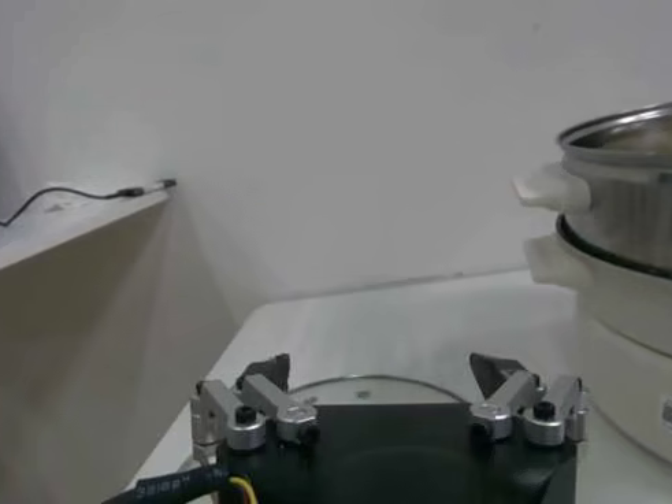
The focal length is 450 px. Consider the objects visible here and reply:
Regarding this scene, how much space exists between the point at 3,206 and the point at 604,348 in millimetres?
915

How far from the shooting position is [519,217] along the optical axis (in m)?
0.639

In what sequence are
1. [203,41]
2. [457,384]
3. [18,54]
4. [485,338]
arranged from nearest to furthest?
[457,384] → [485,338] → [203,41] → [18,54]

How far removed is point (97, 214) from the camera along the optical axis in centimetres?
58.8

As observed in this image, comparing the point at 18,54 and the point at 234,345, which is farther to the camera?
the point at 18,54

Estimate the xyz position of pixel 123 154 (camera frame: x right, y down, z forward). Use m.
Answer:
(-0.335, -0.154, 0.726)

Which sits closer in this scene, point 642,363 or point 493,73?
point 642,363

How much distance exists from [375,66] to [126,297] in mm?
569

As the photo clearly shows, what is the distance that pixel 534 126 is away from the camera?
59.9cm

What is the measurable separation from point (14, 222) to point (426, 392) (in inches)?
23.42

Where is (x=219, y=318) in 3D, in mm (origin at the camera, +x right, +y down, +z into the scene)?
(-199, 114, 780)

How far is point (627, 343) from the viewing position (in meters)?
0.295

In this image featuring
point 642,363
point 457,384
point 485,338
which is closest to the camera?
point 642,363

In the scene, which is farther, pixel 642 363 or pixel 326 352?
pixel 326 352

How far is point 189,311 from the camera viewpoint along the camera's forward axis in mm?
787

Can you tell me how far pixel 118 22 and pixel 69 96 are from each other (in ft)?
0.471

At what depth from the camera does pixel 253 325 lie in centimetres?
66.2

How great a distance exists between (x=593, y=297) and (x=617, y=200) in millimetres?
82

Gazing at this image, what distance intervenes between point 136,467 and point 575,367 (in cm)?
87.4

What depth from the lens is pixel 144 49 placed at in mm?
669

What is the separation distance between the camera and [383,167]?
0.655m

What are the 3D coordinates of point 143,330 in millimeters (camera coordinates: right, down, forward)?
(-344, 141, 816)

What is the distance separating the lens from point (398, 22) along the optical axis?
59.0 cm
